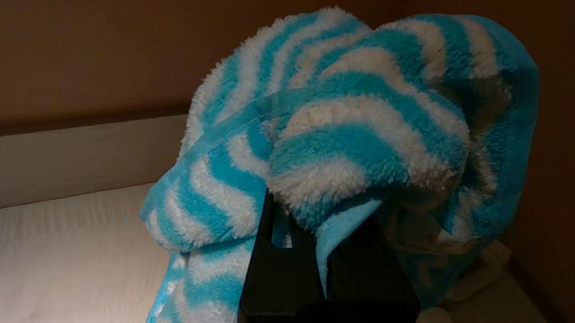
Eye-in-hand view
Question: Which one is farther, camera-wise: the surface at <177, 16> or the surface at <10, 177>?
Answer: the surface at <10, 177>

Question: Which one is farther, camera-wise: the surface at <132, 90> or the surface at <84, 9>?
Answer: the surface at <132, 90>

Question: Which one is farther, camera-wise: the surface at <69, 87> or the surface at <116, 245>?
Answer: the surface at <116, 245>

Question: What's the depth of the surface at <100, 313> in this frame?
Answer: 438 mm

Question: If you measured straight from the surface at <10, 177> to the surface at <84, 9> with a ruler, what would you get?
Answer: 309 mm

